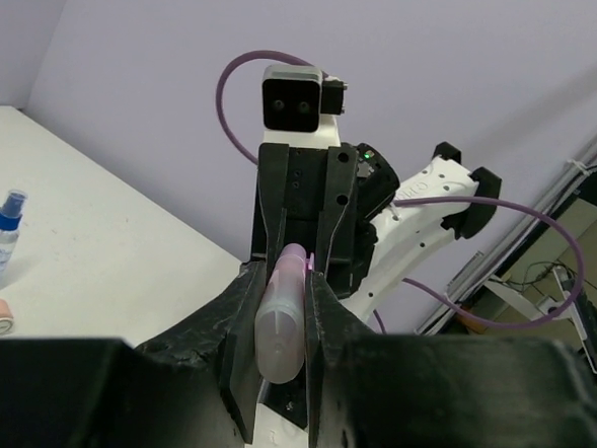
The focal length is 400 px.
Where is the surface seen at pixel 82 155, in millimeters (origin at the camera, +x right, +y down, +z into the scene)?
(-454, -144, 837)

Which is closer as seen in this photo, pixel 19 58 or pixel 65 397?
pixel 65 397

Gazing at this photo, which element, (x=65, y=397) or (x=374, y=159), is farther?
(x=374, y=159)

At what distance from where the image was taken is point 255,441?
19.19 inches

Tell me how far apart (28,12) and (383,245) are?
783 millimetres

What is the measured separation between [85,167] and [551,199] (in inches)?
36.76

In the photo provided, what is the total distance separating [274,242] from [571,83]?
0.758 meters

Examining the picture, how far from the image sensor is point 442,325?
874 millimetres

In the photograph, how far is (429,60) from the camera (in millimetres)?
748

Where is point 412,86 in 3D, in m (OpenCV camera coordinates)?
(0.218, -0.263, 0.765)

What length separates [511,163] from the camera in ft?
2.548

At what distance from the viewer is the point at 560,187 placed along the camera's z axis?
2.520 feet

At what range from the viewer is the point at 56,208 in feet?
2.096

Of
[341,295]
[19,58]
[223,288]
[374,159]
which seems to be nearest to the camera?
[341,295]

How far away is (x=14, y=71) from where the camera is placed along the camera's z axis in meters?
0.795

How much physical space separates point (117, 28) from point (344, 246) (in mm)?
783

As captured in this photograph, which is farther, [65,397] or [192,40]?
[192,40]

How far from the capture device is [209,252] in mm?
812

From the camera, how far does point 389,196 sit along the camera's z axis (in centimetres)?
37.5

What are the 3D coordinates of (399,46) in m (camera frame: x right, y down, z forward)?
(0.190, -0.333, 0.748)

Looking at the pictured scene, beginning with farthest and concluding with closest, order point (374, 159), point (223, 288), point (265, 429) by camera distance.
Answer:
point (223, 288) → point (265, 429) → point (374, 159)

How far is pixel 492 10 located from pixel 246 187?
568mm

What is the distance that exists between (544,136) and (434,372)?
0.874 m
